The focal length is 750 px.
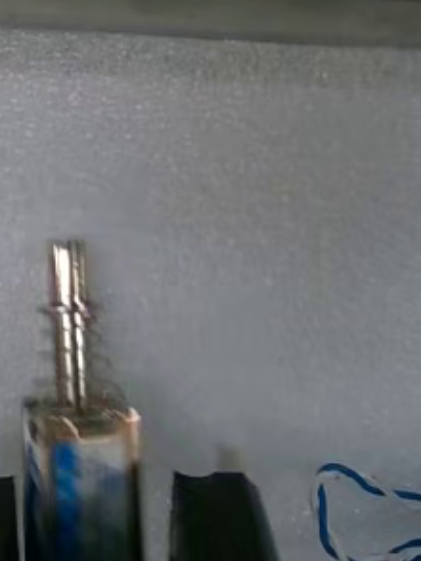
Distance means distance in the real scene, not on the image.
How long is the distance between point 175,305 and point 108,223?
1.7cm

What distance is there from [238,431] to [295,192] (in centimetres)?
4.0

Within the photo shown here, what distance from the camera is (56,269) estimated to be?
114 mm

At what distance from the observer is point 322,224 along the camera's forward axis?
4.84 inches

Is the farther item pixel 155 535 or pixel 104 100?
pixel 155 535

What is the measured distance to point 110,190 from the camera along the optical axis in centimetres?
11.3

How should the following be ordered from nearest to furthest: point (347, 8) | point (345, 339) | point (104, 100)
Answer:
point (347, 8) < point (104, 100) < point (345, 339)

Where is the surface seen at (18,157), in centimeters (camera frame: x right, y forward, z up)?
(-2.8, 10.8, 1.8)

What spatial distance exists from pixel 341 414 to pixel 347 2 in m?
0.072

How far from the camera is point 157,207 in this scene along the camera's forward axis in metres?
0.115

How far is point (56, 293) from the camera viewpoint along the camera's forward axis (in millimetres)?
115

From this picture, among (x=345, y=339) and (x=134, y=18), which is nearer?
(x=134, y=18)

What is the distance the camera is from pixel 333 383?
13.2 centimetres

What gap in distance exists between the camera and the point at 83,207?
112 mm

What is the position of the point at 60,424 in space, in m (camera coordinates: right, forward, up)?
(-0.020, 0.105, -0.019)

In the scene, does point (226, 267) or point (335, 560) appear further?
point (335, 560)

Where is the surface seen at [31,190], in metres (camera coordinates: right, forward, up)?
(-0.026, 0.110, 0.013)

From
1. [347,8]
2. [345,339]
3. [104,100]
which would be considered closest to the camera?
[347,8]

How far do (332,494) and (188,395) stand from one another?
3.1 cm

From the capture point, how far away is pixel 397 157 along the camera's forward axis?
0.123 metres

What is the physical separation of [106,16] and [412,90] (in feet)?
0.165

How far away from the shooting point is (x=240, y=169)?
117mm

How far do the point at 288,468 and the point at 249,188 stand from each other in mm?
48
